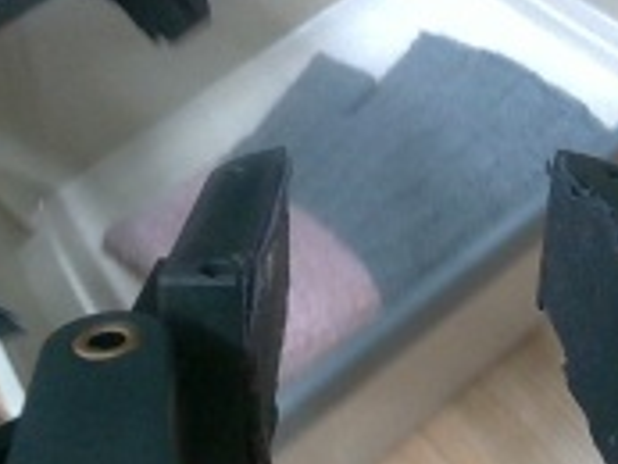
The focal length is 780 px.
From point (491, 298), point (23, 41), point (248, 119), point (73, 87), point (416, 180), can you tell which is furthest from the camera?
point (248, 119)

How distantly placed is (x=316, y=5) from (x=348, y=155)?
0.11 m

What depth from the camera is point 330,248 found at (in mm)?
236

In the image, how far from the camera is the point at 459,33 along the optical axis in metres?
0.32

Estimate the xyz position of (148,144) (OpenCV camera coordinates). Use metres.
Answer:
(-0.067, -0.037, 0.329)

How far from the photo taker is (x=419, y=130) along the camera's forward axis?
26.7cm

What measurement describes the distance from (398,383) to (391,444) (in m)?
0.04

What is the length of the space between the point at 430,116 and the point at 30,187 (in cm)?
16.4

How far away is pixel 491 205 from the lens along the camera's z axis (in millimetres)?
241

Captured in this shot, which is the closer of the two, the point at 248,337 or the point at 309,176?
the point at 248,337

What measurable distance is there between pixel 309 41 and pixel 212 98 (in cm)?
5.0

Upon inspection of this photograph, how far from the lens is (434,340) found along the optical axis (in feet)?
0.64

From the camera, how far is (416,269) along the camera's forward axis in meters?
0.23

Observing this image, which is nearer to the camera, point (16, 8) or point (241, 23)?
point (16, 8)

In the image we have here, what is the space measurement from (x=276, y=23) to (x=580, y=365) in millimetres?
270

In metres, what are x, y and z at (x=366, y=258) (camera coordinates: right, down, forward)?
(0.017, 0.008, 0.233)

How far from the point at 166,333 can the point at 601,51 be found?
0.882ft

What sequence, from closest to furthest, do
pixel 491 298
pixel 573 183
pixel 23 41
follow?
pixel 573 183 < pixel 491 298 < pixel 23 41

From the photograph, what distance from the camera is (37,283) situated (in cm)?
30.3

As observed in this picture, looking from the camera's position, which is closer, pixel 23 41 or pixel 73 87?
pixel 23 41

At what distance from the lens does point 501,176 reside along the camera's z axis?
24.7cm

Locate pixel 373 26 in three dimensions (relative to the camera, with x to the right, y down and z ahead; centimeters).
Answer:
(2.8, -9.0, 33.4)

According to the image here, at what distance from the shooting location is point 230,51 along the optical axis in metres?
0.33
